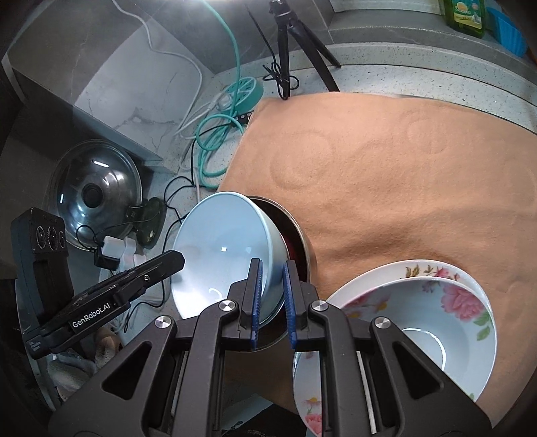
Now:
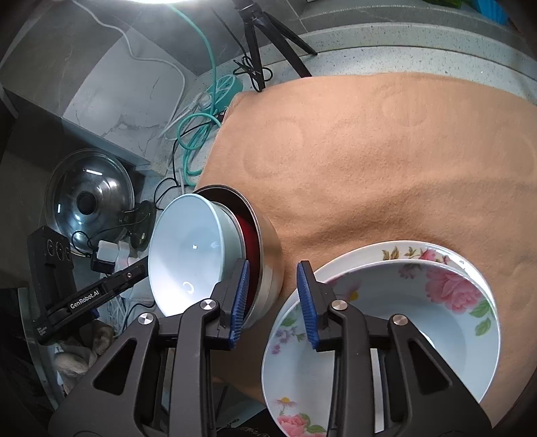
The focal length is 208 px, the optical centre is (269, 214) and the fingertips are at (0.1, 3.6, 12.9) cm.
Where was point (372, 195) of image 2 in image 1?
[397, 216]
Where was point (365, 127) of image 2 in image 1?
[392, 150]
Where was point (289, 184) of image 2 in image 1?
[318, 198]
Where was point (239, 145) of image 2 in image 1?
[265, 152]
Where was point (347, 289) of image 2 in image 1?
[378, 301]
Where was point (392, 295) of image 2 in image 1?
[413, 306]
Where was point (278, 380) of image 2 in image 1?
[309, 382]
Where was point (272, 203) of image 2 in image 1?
[301, 215]
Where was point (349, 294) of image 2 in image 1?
[379, 305]
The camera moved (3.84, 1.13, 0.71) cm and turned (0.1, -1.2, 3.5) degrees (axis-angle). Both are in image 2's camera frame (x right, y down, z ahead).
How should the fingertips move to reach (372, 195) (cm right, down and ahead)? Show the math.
In image 1: (397, 216)
Lens distortion: too large to triangulate
Estimated depth ≈ 16.8 cm
Right of the camera ≈ 9.2 cm
Down from the camera ≈ -1.7 cm
From the fingertips = (right, down, depth) − fingertips = (9.2, -1.7, 16.8) − (0.1, 3.6, 12.9) = (9.1, -5.3, 3.9) cm
Between the fingers? no
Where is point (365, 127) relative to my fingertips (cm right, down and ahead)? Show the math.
In image 1: (392, 150)
Lens distortion: too large to triangulate
Estimated depth ≈ 18.9 cm
Right of the camera ≈ 10.1 cm
Down from the camera ≈ -9.1 cm
From the fingertips = (right, down, depth) − fingertips = (10.1, -9.1, 18.9) − (0.1, 3.6, 12.9) = (10.0, -12.7, 6.0) cm
Between the fingers? no
